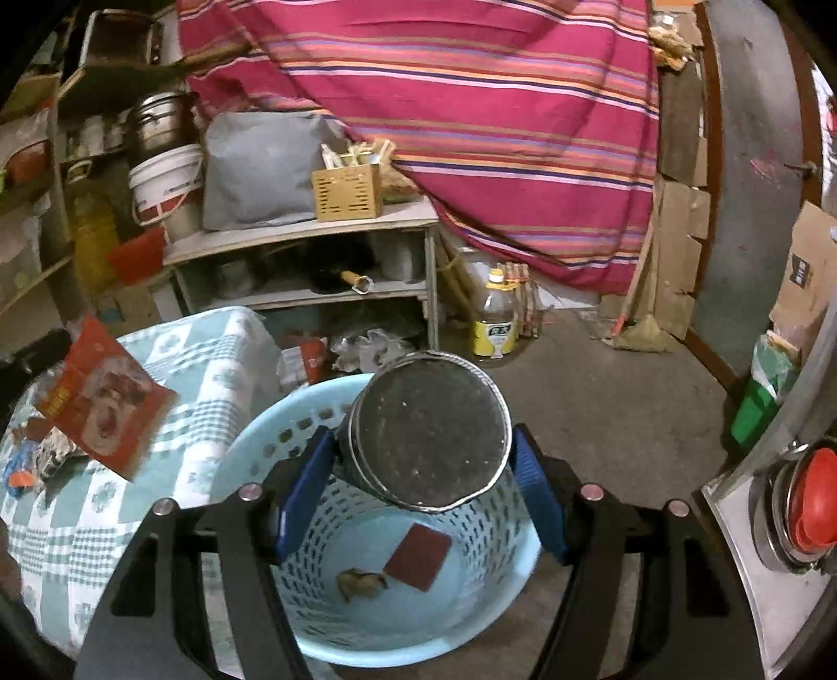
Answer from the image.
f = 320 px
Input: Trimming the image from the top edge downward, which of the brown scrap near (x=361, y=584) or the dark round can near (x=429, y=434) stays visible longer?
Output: the brown scrap
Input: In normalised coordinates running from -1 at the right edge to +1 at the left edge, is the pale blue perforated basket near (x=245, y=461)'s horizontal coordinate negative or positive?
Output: positive
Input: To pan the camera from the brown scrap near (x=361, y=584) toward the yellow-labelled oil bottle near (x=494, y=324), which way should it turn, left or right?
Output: right
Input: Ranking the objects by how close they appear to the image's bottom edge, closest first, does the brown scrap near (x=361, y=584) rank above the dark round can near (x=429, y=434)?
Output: yes
